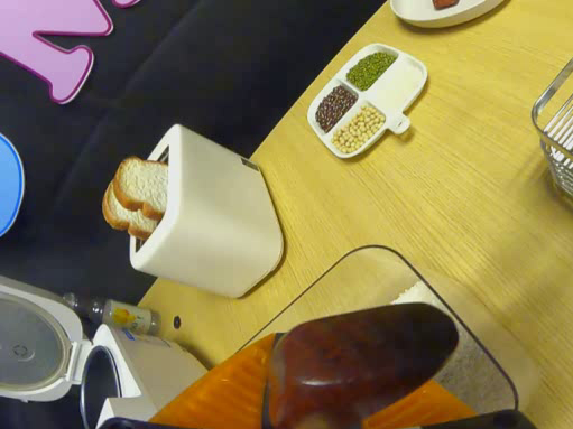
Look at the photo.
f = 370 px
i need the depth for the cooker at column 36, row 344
15.7 inches

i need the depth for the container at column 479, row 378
7.9 inches

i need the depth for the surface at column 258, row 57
23.2 inches

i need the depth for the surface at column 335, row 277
14.6 inches

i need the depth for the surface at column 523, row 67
10.8 inches

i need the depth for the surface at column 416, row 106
14.6 inches

